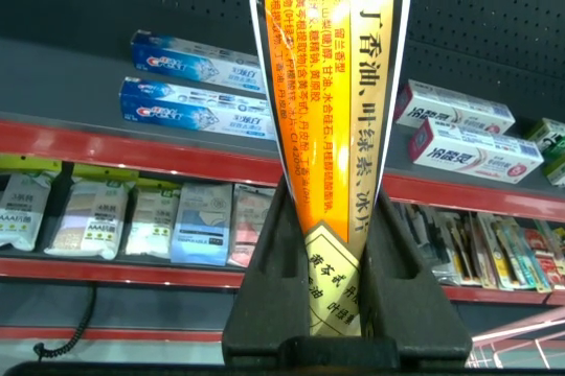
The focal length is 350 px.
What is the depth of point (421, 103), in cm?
53.4
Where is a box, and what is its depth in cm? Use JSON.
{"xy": [460, 149], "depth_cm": 49.1}
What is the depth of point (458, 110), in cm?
54.5
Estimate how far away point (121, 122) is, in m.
0.417
